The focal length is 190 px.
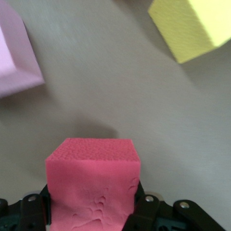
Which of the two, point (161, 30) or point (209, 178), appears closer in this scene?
point (161, 30)

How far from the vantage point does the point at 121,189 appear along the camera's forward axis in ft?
0.390

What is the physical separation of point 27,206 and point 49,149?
0.088m

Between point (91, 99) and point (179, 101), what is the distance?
0.090 metres

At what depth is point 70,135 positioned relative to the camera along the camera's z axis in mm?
189

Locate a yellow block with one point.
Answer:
(202, 26)

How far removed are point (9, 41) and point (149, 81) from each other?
0.128 meters

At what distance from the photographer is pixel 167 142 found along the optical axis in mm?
198

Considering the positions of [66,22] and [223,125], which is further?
[223,125]

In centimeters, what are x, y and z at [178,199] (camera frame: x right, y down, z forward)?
(6.9, 9.1, 20.5)

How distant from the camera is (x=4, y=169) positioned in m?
0.185

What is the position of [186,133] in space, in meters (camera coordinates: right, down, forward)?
(0.075, 0.019, 0.199)

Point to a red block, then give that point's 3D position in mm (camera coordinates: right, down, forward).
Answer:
(92, 185), at (-15, 44, 117)

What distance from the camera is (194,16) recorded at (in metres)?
0.134

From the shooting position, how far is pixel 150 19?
0.614 feet

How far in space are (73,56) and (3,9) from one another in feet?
0.219

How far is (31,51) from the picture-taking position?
0.558ft

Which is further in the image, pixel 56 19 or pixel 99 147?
pixel 56 19

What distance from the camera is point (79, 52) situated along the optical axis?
0.600ft
